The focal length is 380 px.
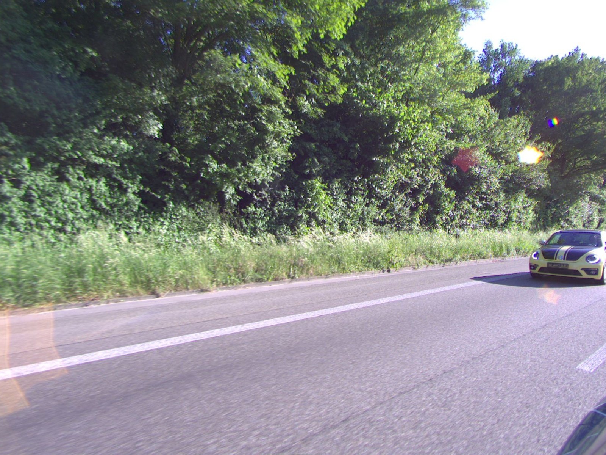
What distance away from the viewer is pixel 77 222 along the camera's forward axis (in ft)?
31.7

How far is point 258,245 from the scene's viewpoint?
10.5 meters

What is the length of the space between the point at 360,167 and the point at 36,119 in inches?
458

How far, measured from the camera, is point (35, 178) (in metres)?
9.27

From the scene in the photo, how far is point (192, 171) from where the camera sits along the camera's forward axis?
38.9 feet

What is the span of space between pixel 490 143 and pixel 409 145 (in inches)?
471

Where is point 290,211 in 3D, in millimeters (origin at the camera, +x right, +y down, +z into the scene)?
(-457, -558, 13711)

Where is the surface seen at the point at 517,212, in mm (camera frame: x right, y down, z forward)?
(15104, -1051, 26504)

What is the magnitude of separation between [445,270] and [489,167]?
1387 cm

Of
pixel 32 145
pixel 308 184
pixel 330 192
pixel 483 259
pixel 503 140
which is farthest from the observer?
pixel 503 140

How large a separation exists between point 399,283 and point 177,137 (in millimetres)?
9413

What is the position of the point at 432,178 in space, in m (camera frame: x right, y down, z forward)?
(7.11, -2.60, 20.63)

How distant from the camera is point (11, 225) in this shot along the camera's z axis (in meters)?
8.78

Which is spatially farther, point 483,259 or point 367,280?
point 483,259

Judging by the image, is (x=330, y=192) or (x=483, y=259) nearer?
(x=330, y=192)

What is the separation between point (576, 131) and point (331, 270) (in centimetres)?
3336

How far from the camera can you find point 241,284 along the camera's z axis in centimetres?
891

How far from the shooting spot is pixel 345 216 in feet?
52.1

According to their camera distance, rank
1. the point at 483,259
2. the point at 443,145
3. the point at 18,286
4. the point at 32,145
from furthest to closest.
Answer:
the point at 443,145 → the point at 483,259 → the point at 32,145 → the point at 18,286

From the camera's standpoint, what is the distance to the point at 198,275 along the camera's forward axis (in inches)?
330

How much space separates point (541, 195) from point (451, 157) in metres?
13.3

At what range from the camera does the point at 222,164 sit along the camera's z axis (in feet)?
40.3

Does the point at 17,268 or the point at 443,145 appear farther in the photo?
the point at 443,145
